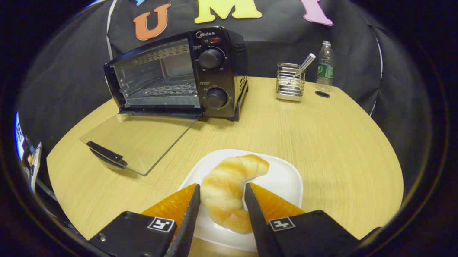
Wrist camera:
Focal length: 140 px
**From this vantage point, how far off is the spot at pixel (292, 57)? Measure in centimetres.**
53.0 centimetres

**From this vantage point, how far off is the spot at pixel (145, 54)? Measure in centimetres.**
28.9 centimetres

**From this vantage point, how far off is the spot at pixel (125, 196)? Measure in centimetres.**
13.5 centimetres

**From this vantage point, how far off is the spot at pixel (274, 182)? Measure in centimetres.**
14.8 centimetres

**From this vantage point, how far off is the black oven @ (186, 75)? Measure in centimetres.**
42.5 centimetres

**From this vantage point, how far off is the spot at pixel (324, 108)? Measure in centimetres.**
30.6 centimetres

